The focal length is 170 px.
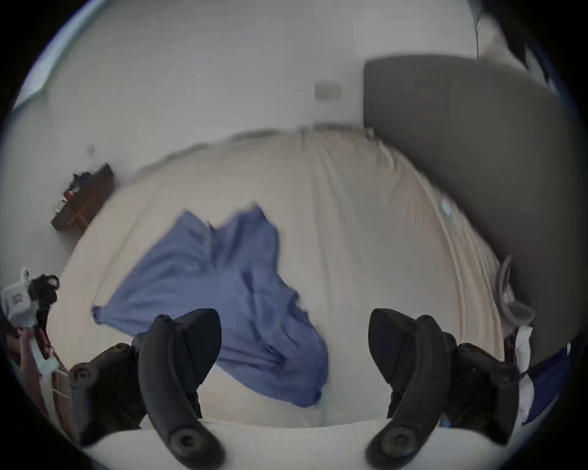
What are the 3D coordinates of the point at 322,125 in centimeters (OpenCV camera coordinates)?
(19.5, -76.2, 104.0)

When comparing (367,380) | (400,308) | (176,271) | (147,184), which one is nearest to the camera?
(367,380)

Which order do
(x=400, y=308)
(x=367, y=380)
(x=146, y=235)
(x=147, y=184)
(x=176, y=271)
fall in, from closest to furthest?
(x=367, y=380), (x=400, y=308), (x=176, y=271), (x=146, y=235), (x=147, y=184)

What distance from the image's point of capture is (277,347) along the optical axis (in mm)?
245

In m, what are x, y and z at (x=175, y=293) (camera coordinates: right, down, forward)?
(-0.271, 0.132, 0.325)

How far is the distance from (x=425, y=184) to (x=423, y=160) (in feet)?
0.36

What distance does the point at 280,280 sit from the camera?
1.097 ft

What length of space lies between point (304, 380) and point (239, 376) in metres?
0.10

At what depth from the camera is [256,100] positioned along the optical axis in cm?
88.2

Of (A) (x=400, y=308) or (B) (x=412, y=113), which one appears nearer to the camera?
(A) (x=400, y=308)

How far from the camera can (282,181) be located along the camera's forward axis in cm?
60.2

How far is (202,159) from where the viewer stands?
88.9cm

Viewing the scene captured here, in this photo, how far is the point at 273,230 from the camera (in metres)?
0.42

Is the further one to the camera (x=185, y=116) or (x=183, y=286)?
(x=185, y=116)

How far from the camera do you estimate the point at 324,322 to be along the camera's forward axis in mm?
277

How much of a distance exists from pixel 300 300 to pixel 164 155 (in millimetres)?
1485

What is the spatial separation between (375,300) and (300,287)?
0.15 metres

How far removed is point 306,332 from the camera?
0.26 meters

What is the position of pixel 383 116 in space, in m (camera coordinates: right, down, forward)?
(0.493, -0.660, 0.732)

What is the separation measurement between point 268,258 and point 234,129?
1.07 metres

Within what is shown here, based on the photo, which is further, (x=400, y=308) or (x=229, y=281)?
(x=229, y=281)

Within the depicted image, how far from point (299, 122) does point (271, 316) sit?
46.27 inches

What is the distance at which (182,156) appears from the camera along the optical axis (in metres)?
1.04
